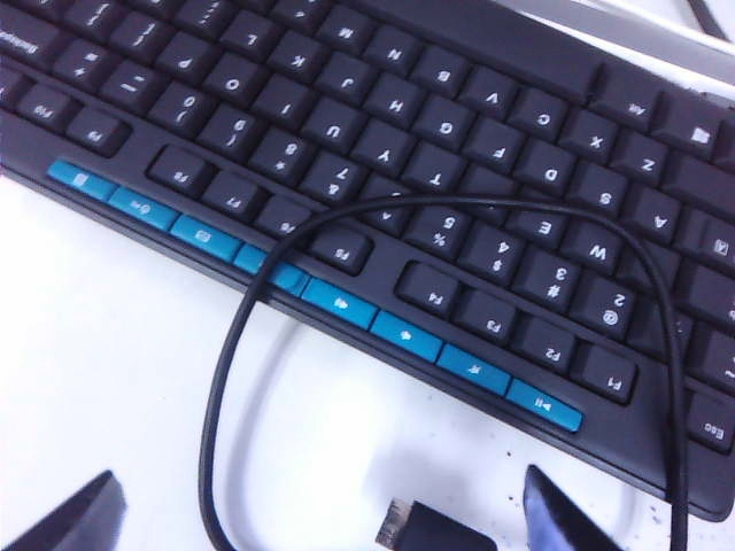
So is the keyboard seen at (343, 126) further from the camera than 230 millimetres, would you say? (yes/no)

No

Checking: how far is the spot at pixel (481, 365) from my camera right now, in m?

Around 0.155 metres.

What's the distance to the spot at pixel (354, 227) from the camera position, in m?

Its depth is about 0.166 metres.

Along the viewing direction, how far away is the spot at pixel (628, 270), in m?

0.167 metres, roughly.

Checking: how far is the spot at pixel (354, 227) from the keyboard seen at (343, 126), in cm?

3.7 centimetres or so.

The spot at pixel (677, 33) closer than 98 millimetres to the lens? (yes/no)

No

